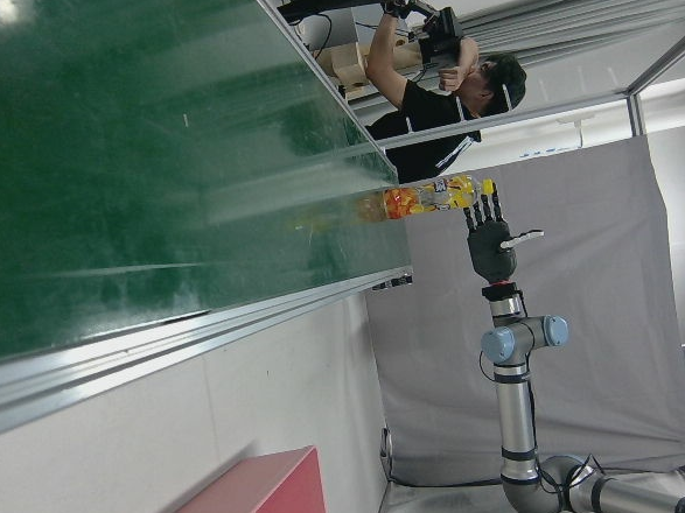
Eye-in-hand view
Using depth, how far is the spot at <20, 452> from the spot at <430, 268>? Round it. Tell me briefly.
Around 1.5 m, point to point.
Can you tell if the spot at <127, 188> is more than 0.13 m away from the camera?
Yes
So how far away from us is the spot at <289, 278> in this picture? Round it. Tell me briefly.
Looks like 0.4 m.
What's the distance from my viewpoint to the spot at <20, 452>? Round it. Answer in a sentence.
I'd estimate 0.4 m.
